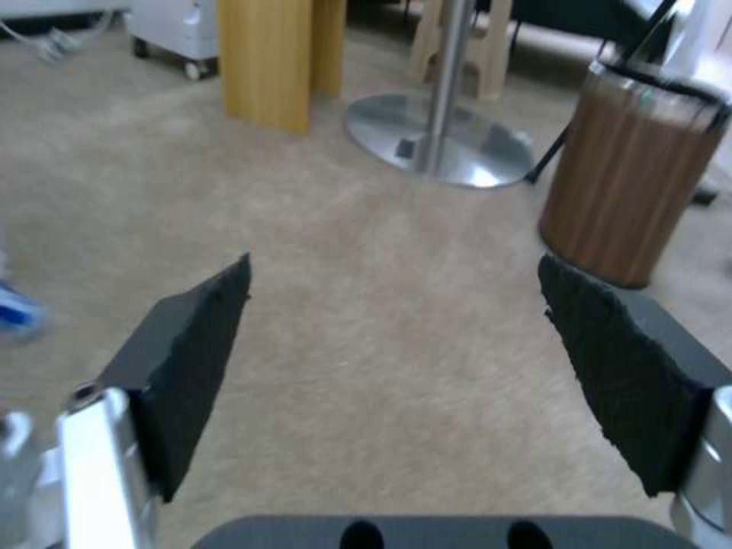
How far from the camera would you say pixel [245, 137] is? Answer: Roughly 37.7 inches
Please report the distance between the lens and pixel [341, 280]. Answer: Roughly 24.4 inches
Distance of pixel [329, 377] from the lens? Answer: Roughly 19.0 inches
